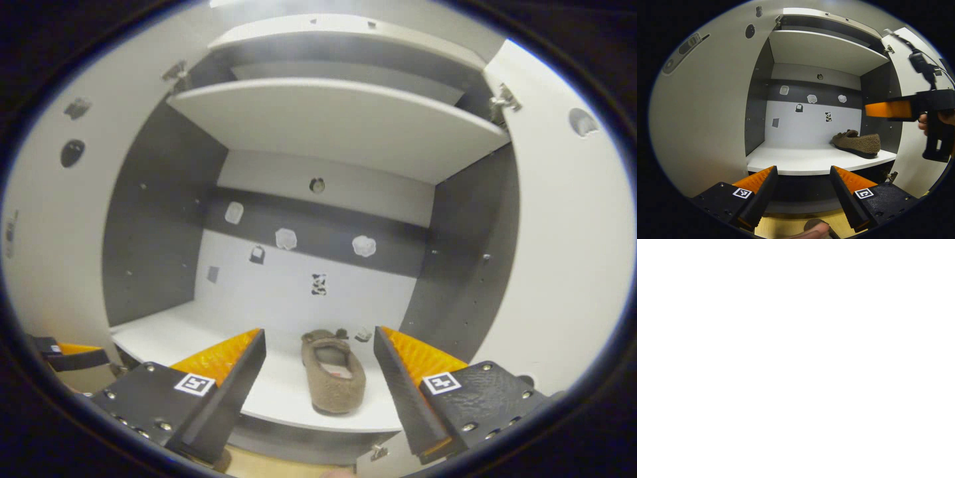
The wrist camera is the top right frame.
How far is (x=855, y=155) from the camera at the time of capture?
29.7 cm

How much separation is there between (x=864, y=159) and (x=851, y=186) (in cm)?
22.6

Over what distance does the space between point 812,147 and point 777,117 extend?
213 millimetres

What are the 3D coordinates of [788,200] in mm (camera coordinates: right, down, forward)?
(-36, 332, 273)

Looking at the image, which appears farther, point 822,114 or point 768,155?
point 822,114

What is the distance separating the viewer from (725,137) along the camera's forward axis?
0.421 ft

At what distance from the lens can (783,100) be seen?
461 mm

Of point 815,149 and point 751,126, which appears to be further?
point 815,149

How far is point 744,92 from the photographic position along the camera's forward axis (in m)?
0.174

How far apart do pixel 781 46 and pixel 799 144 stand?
1.546ft

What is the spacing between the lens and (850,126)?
48.7 cm

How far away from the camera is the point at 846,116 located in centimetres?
48.2

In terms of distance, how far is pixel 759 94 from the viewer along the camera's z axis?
32.9 cm

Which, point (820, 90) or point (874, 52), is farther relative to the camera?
point (820, 90)

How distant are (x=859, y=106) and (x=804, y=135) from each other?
333mm

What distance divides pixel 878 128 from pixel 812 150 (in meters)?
0.306

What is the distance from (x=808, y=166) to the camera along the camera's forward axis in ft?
0.769

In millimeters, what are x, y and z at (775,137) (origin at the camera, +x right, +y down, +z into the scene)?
(-96, 93, 473)

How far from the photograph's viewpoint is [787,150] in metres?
0.349

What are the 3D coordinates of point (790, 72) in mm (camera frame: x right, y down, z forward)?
(-28, -247, 457)

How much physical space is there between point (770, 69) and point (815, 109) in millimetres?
293
